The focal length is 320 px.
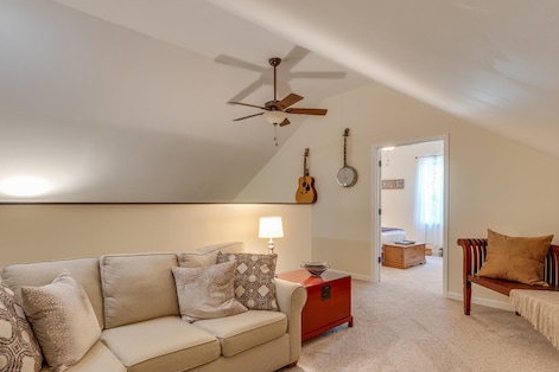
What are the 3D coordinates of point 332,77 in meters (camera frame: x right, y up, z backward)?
(0.64, 1.33, -4.20)

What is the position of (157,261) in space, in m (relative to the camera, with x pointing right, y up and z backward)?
(-0.87, -0.54, -2.20)

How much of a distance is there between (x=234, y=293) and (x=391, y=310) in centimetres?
209

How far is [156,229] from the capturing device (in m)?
3.24

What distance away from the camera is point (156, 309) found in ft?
6.83

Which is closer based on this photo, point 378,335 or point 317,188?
point 378,335

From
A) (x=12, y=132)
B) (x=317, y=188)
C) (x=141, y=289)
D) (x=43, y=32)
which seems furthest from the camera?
(x=317, y=188)

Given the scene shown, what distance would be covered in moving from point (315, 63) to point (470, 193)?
2.37 meters

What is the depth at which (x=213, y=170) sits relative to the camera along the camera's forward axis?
525 cm

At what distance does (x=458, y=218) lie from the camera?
4.06 m

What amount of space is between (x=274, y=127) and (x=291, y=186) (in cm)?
125

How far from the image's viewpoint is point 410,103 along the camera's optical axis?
4495mm

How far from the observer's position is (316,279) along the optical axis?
9.61 ft

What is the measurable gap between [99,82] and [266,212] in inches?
94.3

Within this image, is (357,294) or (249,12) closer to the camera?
(249,12)

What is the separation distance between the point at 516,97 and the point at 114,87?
10.7ft

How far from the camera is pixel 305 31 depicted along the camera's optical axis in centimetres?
192

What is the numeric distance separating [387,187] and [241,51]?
5.49 metres

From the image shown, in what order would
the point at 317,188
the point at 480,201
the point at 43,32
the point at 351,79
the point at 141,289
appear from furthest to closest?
the point at 317,188, the point at 351,79, the point at 480,201, the point at 43,32, the point at 141,289

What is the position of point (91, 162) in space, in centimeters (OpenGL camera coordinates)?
(-230, 28, -380)

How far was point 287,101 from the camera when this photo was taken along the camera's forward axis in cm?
314

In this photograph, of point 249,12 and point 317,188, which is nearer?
point 249,12

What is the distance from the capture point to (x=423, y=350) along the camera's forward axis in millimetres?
2644
